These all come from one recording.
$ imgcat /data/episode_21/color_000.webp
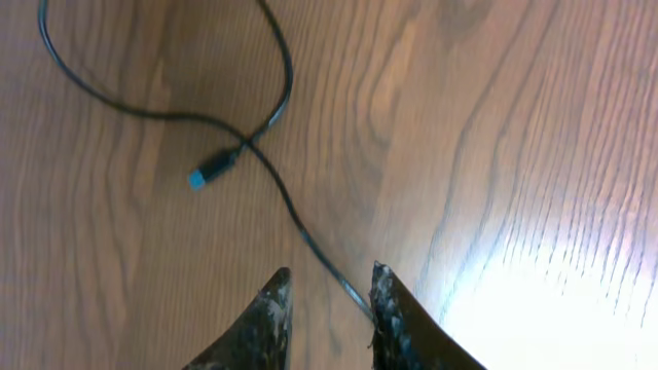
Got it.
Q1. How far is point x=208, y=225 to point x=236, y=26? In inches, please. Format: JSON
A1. {"result_in": 6.3}

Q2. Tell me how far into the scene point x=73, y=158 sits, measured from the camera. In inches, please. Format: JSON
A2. {"result_in": 11.2}

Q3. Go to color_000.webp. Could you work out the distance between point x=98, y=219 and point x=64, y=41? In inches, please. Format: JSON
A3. {"result_in": 6.1}

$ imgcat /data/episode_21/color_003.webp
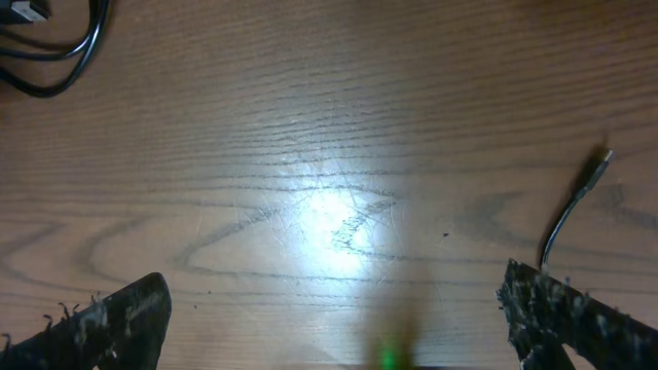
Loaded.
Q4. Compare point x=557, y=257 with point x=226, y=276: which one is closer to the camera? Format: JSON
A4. {"result": "point x=557, y=257"}

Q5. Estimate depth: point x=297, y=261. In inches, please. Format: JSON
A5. {"result_in": 10.2}

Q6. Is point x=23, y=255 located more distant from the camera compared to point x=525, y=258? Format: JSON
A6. {"result": true}

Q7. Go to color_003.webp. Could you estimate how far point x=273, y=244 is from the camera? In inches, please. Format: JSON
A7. {"result_in": 10.0}

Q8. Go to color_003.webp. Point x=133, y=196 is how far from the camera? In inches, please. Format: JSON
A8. {"result_in": 10.1}

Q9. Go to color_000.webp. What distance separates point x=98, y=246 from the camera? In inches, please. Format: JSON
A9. {"result_in": 11.0}

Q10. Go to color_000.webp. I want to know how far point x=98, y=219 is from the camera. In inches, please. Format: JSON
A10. {"result_in": 11.0}

